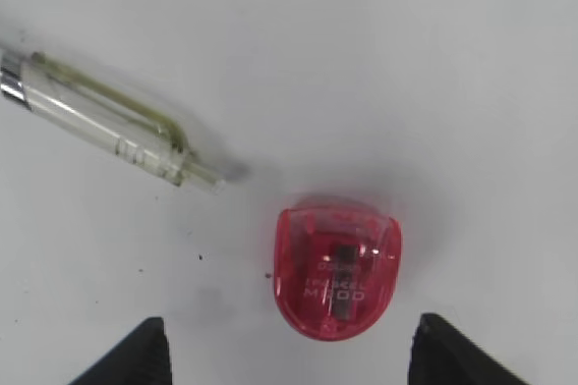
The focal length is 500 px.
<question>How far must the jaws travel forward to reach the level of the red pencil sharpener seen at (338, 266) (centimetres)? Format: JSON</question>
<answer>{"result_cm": 2.6}</answer>
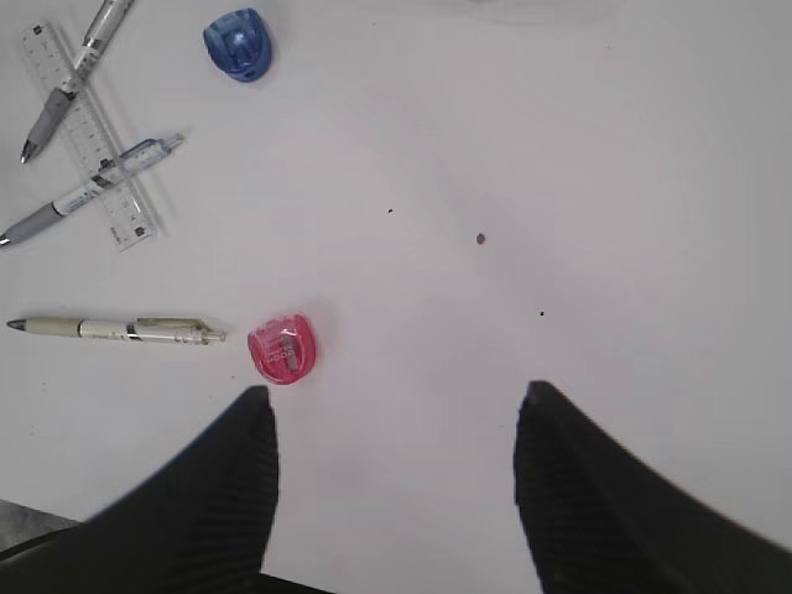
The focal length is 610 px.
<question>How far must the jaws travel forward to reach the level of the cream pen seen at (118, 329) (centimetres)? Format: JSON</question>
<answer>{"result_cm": 24.8}</answer>
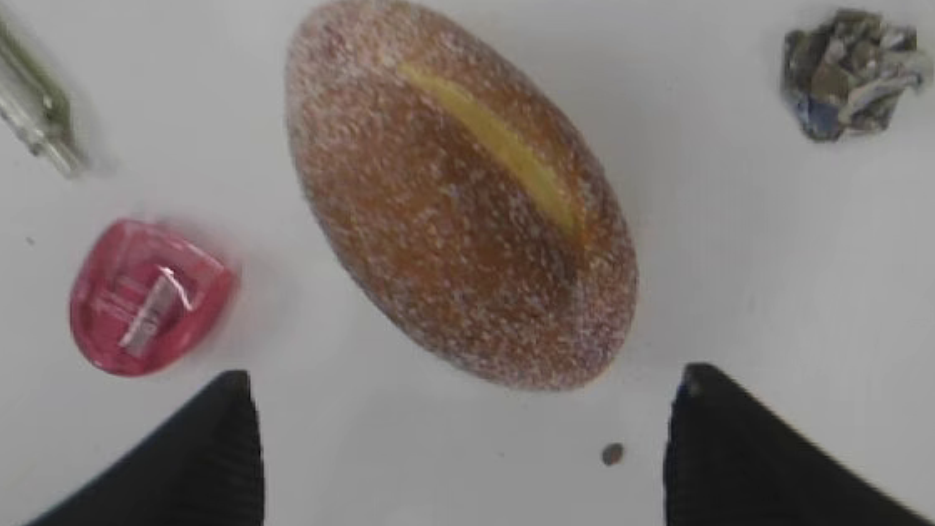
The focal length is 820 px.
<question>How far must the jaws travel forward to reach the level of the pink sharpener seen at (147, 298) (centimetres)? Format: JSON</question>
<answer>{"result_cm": 9.7}</answer>
